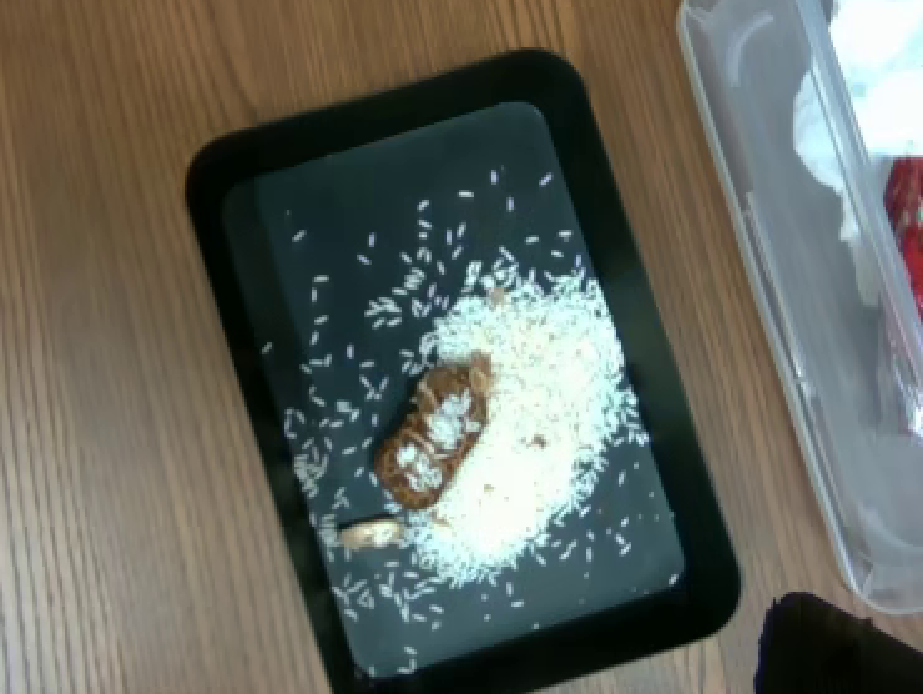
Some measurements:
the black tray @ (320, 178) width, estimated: 20 cm
